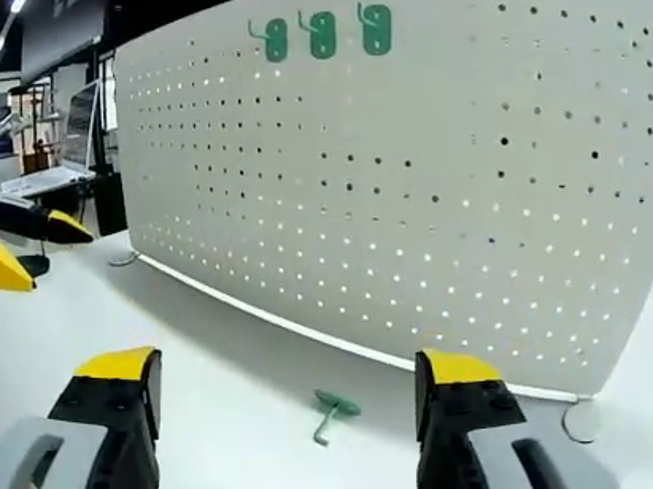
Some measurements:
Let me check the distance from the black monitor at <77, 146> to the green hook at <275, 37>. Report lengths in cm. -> In the real scene, the black monitor at <77, 146> and the green hook at <275, 37> are separated by 78.4 cm, point to point.
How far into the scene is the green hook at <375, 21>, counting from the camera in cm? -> The green hook at <375, 21> is at a depth of 24.4 cm.
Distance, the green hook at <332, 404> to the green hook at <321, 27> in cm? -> Between the green hook at <332, 404> and the green hook at <321, 27>, the distance is 33.4 cm.
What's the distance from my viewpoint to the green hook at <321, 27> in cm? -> Along the camera's viewing axis, the green hook at <321, 27> is 27.3 cm out.
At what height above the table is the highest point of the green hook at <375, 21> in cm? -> Measured up from the table, the highest point of the green hook at <375, 21> is at 33.6 cm.
